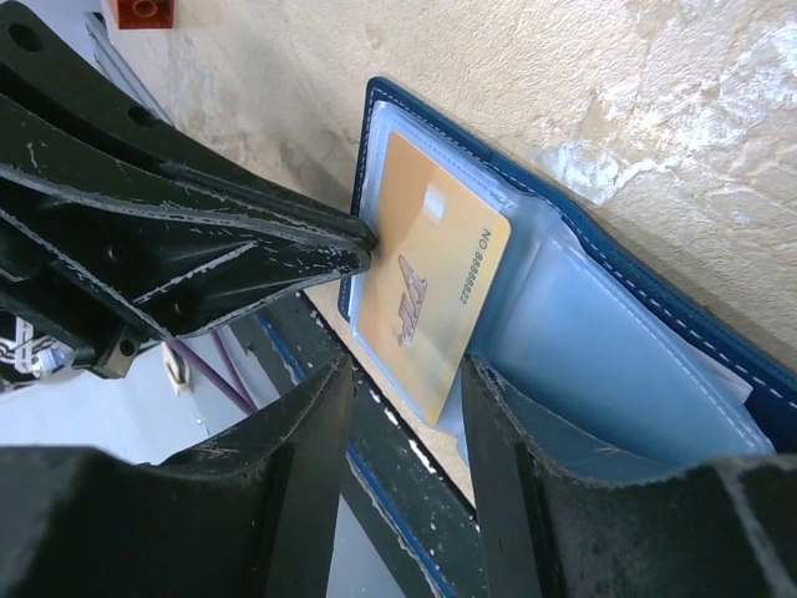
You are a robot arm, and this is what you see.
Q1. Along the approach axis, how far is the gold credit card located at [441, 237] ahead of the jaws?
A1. About 2.3cm along the axis.

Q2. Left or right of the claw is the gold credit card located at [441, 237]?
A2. Hmm, right.

